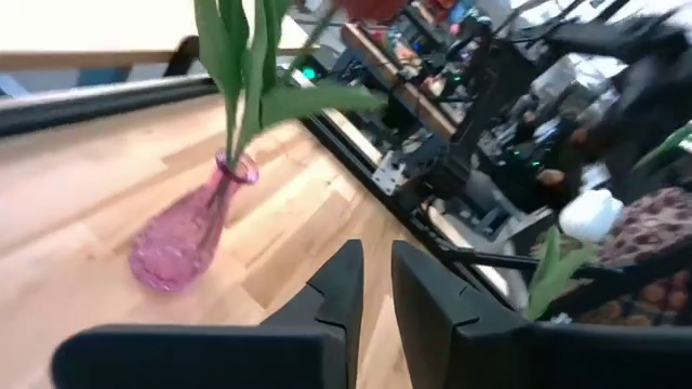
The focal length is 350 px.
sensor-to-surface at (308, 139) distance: 26 in
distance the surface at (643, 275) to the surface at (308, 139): 25 in
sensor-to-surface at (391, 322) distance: 20 in
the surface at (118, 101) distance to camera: 16 in
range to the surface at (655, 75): 15 in
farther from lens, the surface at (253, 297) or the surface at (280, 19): The surface at (253, 297)
